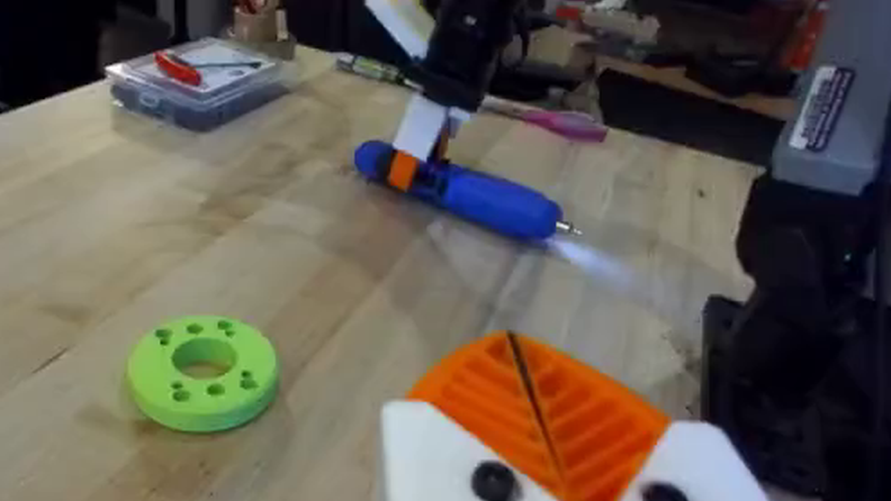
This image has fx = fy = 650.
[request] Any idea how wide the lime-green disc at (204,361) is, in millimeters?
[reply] 86 millimeters
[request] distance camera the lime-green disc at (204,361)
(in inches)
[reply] 16 inches
